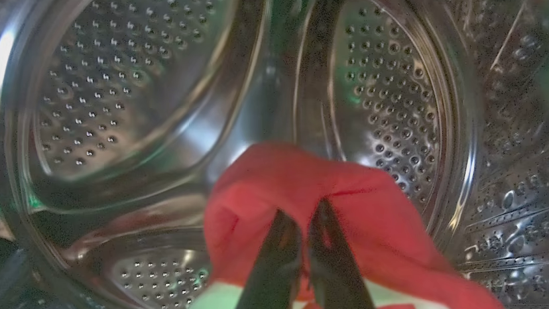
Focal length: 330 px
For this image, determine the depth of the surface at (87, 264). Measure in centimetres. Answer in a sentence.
The surface at (87, 264) sits about 37.2 centimeters away.

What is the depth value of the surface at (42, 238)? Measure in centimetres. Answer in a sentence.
I'd say 34.7 centimeters.

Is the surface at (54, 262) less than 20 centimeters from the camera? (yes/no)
no

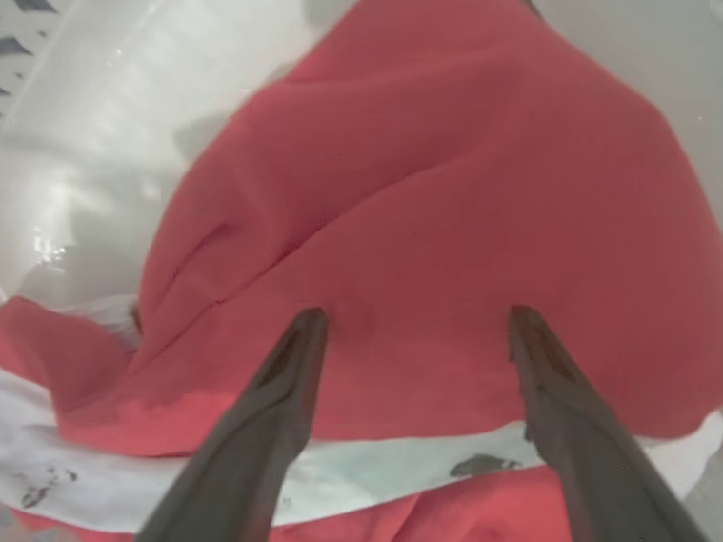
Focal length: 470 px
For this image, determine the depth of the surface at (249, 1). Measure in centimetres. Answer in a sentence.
The surface at (249, 1) sits about 11.9 centimeters away.

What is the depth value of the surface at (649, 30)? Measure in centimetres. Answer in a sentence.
I'd say 11.1 centimeters.

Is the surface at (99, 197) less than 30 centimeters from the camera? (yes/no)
yes

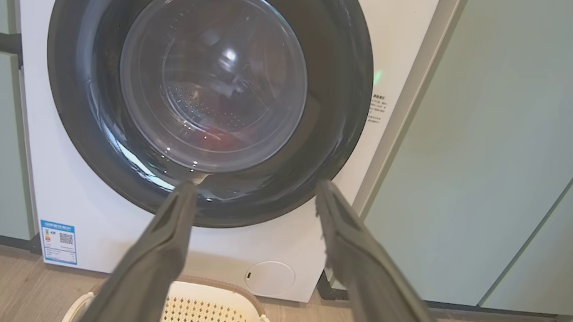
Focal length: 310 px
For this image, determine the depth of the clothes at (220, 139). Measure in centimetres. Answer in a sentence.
The clothes at (220, 139) sits about 55.4 centimeters away.

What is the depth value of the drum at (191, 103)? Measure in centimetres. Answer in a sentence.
I'd say 53.0 centimeters.

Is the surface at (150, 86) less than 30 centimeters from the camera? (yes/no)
no

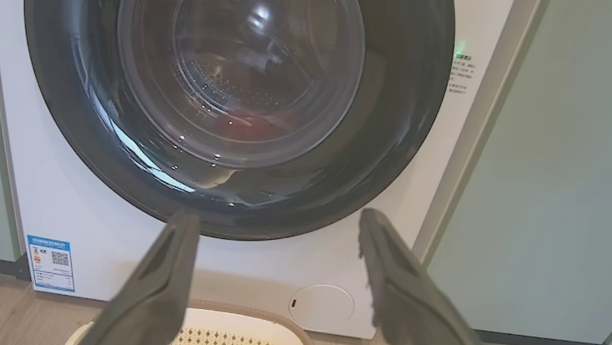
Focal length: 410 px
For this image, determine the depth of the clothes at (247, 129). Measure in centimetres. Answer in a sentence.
The clothes at (247, 129) sits about 57.2 centimeters away.

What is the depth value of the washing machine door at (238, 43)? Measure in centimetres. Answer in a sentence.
I'd say 52.4 centimeters.

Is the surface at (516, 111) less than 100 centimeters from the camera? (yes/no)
yes

